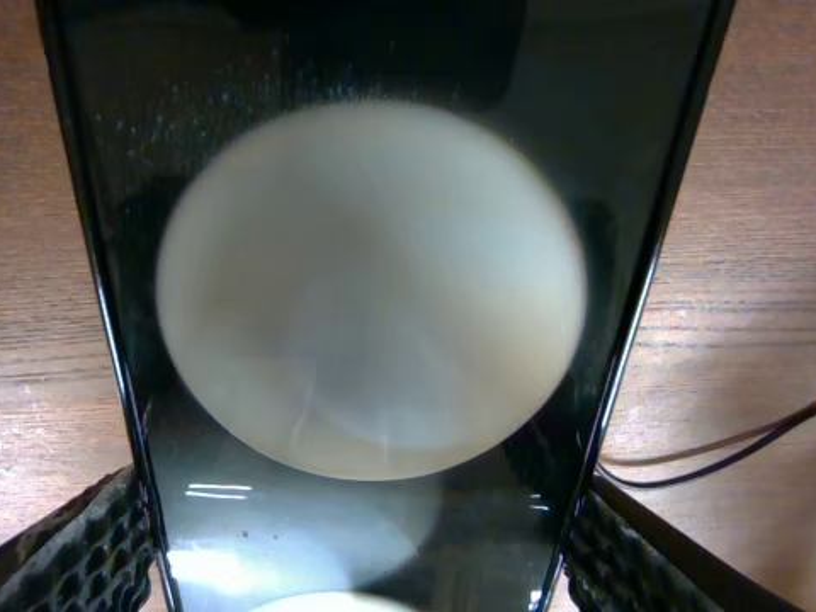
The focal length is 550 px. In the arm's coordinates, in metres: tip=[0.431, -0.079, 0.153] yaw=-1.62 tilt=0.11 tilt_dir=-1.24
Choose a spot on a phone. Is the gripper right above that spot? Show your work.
Phone: pixel (371, 306)
Going straight down, the gripper lands at: (366, 502)
Gap right in the image ≈ -0.001 m
Gap up in the image ≈ 0.039 m
Image right, in the arm's axes = (cos(yaw), sin(yaw)) = (cos(-1.62), sin(-1.62)) = (-0.049, -0.999)
Image up, in the arm's axes = (-sin(yaw), cos(yaw)) = (0.999, -0.049)
Move = gap right × image right + gap up × image up = -0.001 × (-0.049, -0.999) + 0.039 × (0.999, -0.049) = (0.039, -0.001) m
Goal = tip + move = (0.431, -0.079) + (0.039, -0.001) = (0.470, -0.080) m
Distance to move = √(0.039² + (-0.001)²) = 0.039 m
Lined up (within 0.02 m)? 0.039 ≥ 0.02, so no
